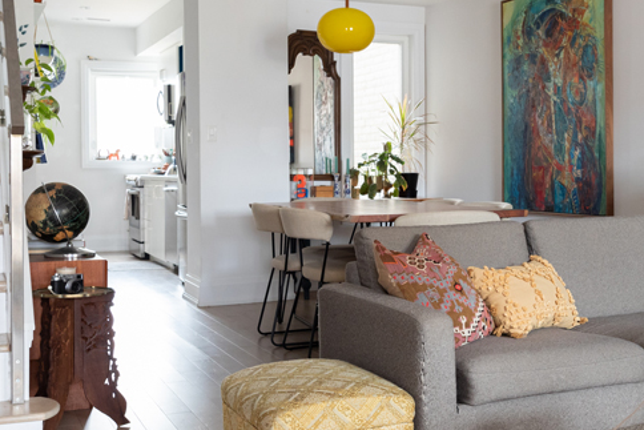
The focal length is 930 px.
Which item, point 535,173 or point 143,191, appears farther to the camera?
point 143,191

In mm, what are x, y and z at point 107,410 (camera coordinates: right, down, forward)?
(-853, 782, 3866)

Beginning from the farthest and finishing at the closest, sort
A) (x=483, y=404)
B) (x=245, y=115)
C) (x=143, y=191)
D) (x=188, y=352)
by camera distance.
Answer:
(x=143, y=191)
(x=245, y=115)
(x=188, y=352)
(x=483, y=404)

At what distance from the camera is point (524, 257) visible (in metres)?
3.73

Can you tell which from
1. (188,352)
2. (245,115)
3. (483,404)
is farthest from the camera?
(245,115)

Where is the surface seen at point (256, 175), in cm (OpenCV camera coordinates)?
(-48, -30, 707)

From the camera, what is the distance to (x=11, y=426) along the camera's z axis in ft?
11.0

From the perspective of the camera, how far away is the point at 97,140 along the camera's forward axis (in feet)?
37.7

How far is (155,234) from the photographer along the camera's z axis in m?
9.96

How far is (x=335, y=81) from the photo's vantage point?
778cm

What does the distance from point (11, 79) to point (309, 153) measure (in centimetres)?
452

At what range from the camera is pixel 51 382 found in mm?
3917

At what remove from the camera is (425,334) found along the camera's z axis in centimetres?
290

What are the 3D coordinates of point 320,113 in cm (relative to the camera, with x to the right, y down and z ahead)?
(-1, -84, 776)

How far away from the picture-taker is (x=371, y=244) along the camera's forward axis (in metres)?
3.48

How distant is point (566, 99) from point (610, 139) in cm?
54

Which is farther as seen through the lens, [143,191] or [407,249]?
[143,191]

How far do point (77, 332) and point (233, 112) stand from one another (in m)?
3.34

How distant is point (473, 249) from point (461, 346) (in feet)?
1.88

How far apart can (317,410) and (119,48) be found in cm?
947

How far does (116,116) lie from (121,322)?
5.65 metres

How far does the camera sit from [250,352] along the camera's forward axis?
17.4ft

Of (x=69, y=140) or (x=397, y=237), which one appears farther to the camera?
(x=69, y=140)
